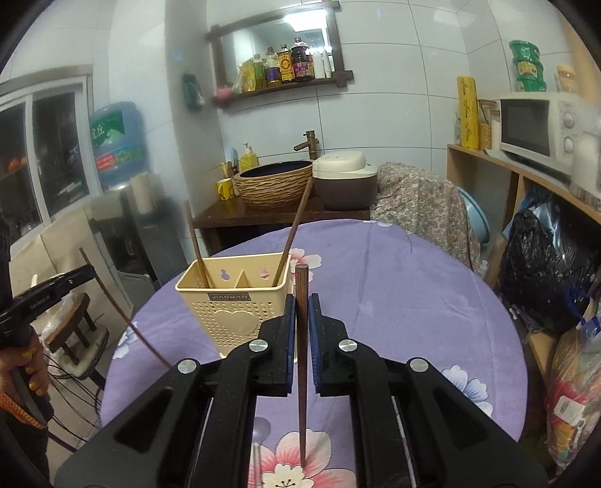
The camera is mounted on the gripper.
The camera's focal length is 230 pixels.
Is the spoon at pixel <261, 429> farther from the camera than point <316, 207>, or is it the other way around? Point <316, 207>.
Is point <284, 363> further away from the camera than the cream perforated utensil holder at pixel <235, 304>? No.
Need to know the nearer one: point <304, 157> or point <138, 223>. Point <138, 223>.
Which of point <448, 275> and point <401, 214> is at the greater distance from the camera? Point <401, 214>.
